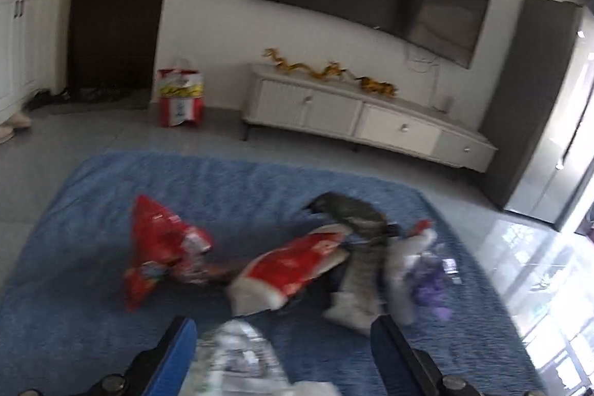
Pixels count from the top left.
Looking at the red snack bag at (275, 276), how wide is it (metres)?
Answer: 0.044 metres
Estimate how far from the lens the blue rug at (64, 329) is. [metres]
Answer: 0.235 metres
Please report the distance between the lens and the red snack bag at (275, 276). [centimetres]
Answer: 26.9 centimetres
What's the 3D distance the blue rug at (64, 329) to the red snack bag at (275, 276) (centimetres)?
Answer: 20.9 centimetres
